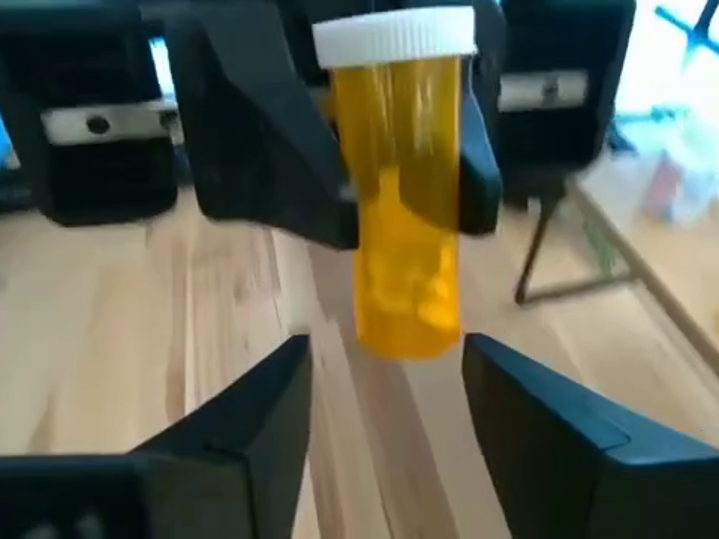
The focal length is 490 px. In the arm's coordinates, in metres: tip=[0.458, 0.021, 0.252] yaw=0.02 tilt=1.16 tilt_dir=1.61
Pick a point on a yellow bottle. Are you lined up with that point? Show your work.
Yellow bottle: at (391, 53)
Going straight down, the gripper lands at: (397, 352)
Error right in the image ≈ -0.001 m
Error up in the image ≈ 0.013 m
Image right, in the arm's axes = (cos(yaw), sin(yaw)) = (cos(0.02), sin(0.02)) = (1.000, 0.020)
Image up, in the arm's axes = (-sin(yaw), cos(yaw)) = (-0.020, 1.000)
Move = error right × image right + error up × image up = -0.001 × (1.000, 0.020) + 0.013 × (-0.020, 1.000) = (-0.001, 0.013) m
Goal = tip + move = (0.458, 0.021) + (-0.001, 0.013) = (0.457, 0.034) m
Distance to move = √((-0.001)² + 0.013²) = 0.013 m
Lined up (within 0.02 m)? 0.013 < 0.02, so yes
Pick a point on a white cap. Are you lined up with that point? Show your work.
White cap: at (421, 32)
Going straight down, the gripper lands at: (397, 352)
Error right in the image ≈ 0.003 m
Error up in the image ≈ 0.014 m
Image right, in the arm's axes = (cos(yaw), sin(yaw)) = (cos(0.02), sin(0.02)) = (1.000, 0.020)
Image up, in the arm's axes = (-sin(yaw), cos(yaw)) = (-0.020, 1.000)
Move = error right × image right + error up × image up = 0.003 × (1.000, 0.020) + 0.014 × (-0.020, 1.000) = (0.003, 0.014) m
Goal = tip + move = (0.458, 0.021) + (0.003, 0.014) = (0.461, 0.035) m
Distance to move = √(0.003² + 0.014²) = 0.014 m
Lined up (within 0.02 m)? 0.014 < 0.02, so yes
